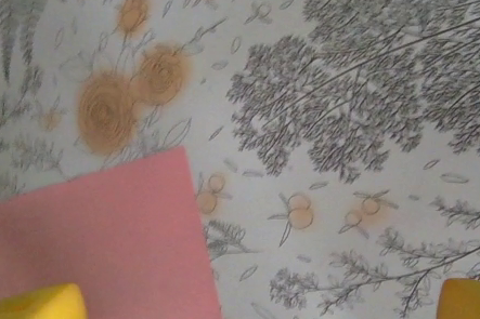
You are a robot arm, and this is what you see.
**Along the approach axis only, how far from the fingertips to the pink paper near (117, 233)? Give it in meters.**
0.116

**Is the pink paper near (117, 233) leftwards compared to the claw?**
Yes.

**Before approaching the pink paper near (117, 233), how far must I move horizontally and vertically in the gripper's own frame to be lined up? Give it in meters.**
0.075 to the left, 0.069 down

